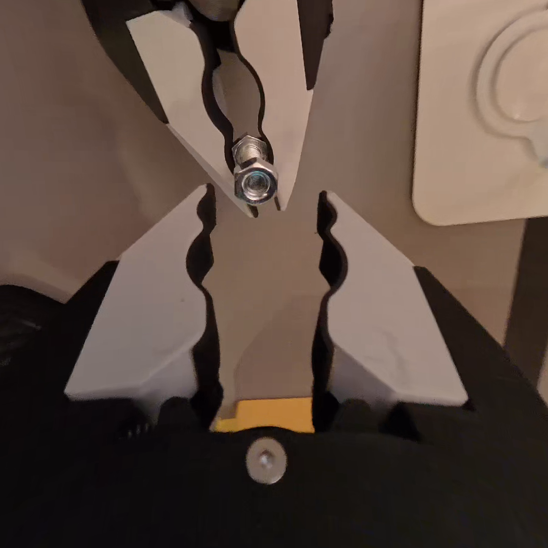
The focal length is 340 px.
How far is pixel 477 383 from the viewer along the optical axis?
6.9cm

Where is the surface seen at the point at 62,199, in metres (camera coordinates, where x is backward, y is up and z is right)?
(-0.273, 0.065, -0.177)

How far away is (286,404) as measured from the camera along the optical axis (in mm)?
383

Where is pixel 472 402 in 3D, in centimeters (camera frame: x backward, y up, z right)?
(-6.6, -2.2, 3.5)

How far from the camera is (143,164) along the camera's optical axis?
0.864ft

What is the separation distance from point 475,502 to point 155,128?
0.275m

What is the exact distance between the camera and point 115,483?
51 mm

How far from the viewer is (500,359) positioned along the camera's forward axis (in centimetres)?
7.3

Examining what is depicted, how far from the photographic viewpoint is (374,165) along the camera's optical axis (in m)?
0.275

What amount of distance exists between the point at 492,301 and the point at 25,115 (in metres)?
0.440

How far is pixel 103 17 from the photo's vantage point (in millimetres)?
114

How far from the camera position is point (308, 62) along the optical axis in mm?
125

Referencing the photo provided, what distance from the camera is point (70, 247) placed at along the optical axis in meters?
0.293

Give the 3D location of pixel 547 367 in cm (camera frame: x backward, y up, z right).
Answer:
(-38.5, -9.2, 28.6)
